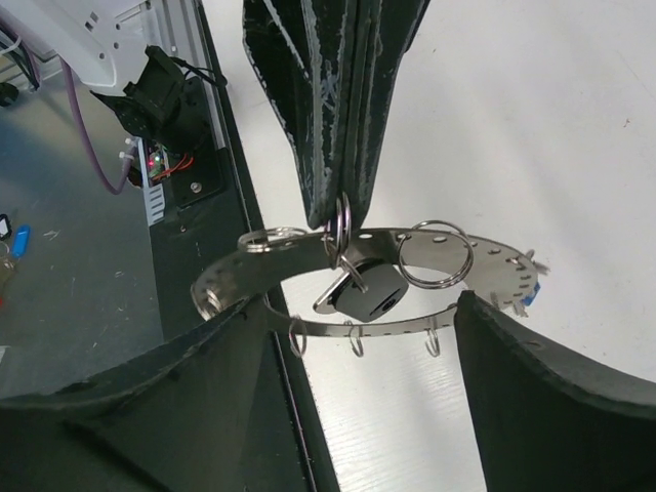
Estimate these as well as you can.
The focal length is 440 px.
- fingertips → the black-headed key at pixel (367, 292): 0.7 centimetres
